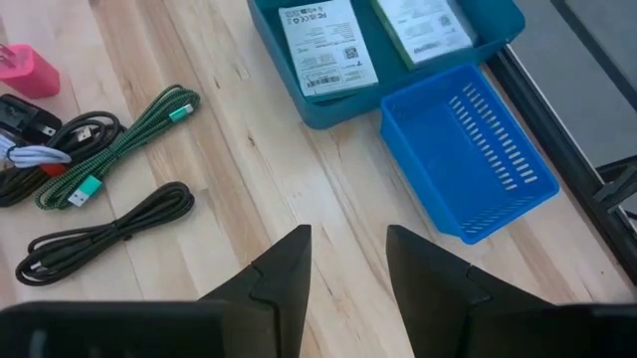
> Say the depth of the spot at 295,233. In meters, please.
0.10
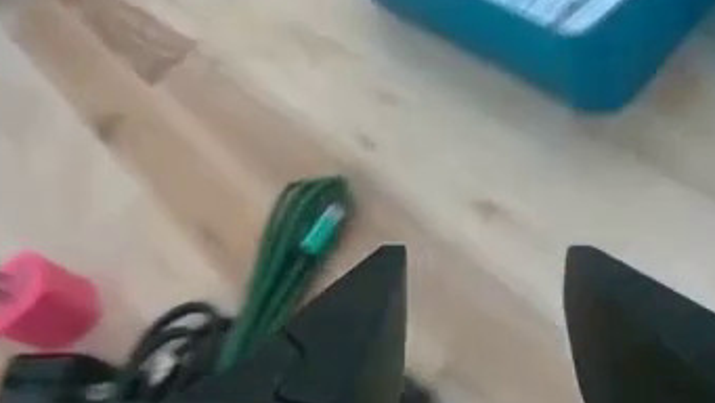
> Say the depth of the spot at 214,122. In meters, please.
0.39
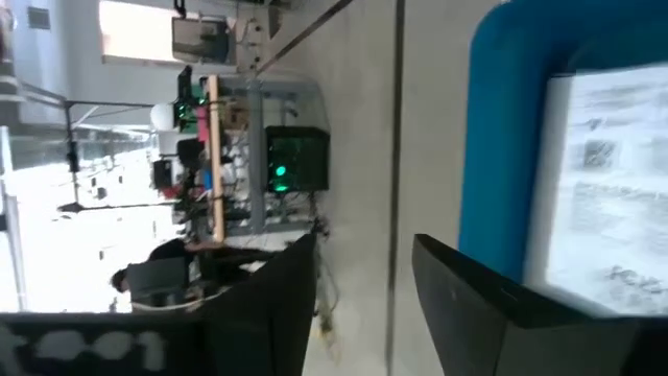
> Say the depth of the spot at 212,225. In meters, please.
2.62
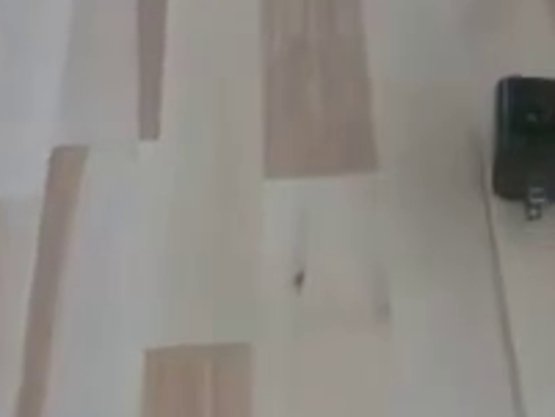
> Say the depth of the spot at 4,324. In meters, please.
0.35
